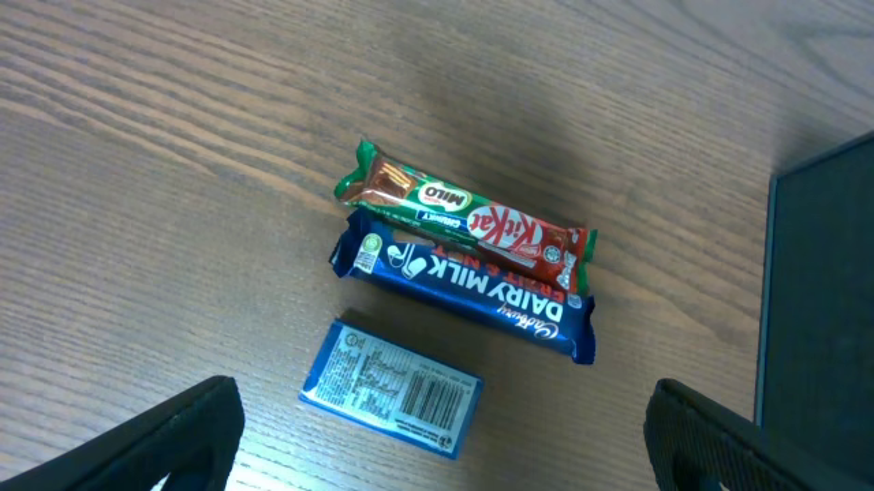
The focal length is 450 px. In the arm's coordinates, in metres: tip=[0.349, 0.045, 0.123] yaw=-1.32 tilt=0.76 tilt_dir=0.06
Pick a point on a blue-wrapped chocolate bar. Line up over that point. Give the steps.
Blue-wrapped chocolate bar: at (389, 258)
Going straight down, the gripper lands at: (394, 388)
Gap right in the image ≈ -0.004 m
Gap up in the image ≈ 0.061 m
Image right, in the arm's axes = (cos(yaw), sin(yaw)) = (cos(-1.32), sin(-1.32)) = (0.248, -0.969)
Image up, in the arm's axes = (-sin(yaw), cos(yaw)) = (0.969, 0.248)
Move = gap right · image right + gap up · image up = -0.004 · (0.248, -0.969) + 0.061 · (0.969, 0.248) = (0.058, 0.019) m
New position = tip + move = (0.349, 0.045) + (0.058, 0.019) = (0.407, 0.064) m
Length of the move = √(0.058² + 0.019²) = 0.061 m
Lined up already (within 0.02 m)? 0.061 ≥ 0.02, so no
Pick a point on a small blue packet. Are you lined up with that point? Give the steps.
Small blue packet: at (374, 382)
Going straight down, the gripper lands at: (394, 388)
Gap right in the image ≈ -0.009 m
Gap up in the image ≈ 0.002 m
Image right, in the arm's axes = (cos(yaw), sin(yaw)) = (cos(-1.32), sin(-1.32)) = (0.248, -0.969)
Image up, in the arm's axes = (-sin(yaw), cos(yaw)) = (0.969, 0.248)
Move = gap right · image right + gap up · image up = -0.009 · (0.248, -0.969) + 0.002 · (0.969, 0.248) = (0.000, 0.009) m
New position = tip + move = (0.349, 0.045) + (0.000, 0.009) = (0.349, 0.054) m
Length of the move = √(0.000² + 0.009²) = 0.009 m
Lined up (within 0.02 m)? 0.009 < 0.02, so yes
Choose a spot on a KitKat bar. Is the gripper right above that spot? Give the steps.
KitKat bar: at (541, 250)
Going straight down, the gripper lands at: (394, 388)
Gap right in the image ≈ 0.073 m
Gap up in the image ≈ 0.068 m
Image right, in the arm's axes = (cos(yaw), sin(yaw)) = (cos(-1.32), sin(-1.32)) = (0.248, -0.969)
Image up, in the arm's axes = (-sin(yaw), cos(yaw)) = (0.969, 0.248)
Move = gap right · image right + gap up · image up = 0.073 · (0.248, -0.969) + 0.068 · (0.969, 0.248) = (0.084, -0.054) m
New position = tip + move = (0.349, 0.045) + (0.084, -0.054) = (0.433, -0.009) m
Length of the move = √(0.084² + (-0.054)²) = 0.100 m
Lined up (within 0.02 m)? 0.100 ≥ 0.02, so no
